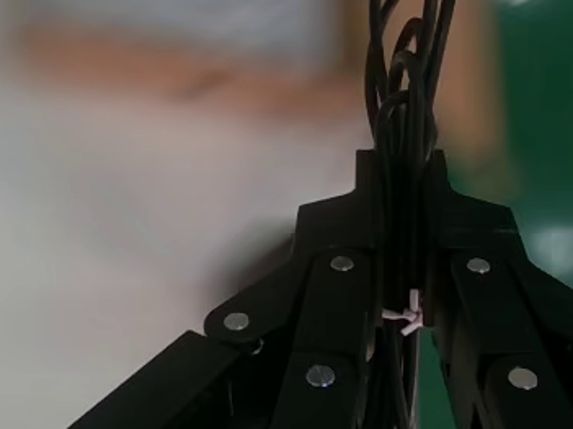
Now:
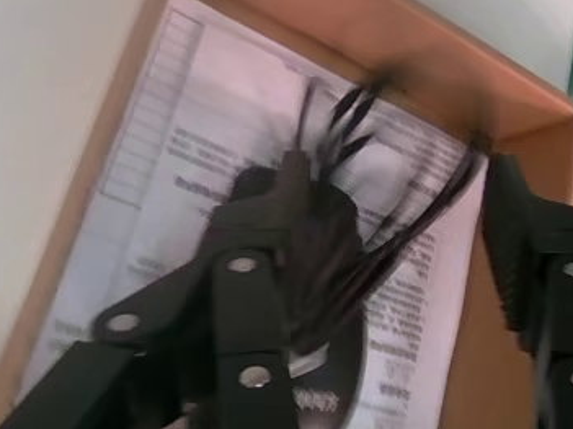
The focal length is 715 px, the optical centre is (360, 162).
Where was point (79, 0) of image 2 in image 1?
out of view
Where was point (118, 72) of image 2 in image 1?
out of view
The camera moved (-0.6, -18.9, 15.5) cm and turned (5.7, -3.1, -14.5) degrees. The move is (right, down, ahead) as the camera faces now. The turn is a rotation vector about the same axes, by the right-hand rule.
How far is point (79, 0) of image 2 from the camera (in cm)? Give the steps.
Match in image 1: out of view, so can't triangulate
Depth ≈ 24.9 cm
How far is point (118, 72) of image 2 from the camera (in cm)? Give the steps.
Match in image 1: out of view, so can't triangulate
Depth ≈ 24.7 cm
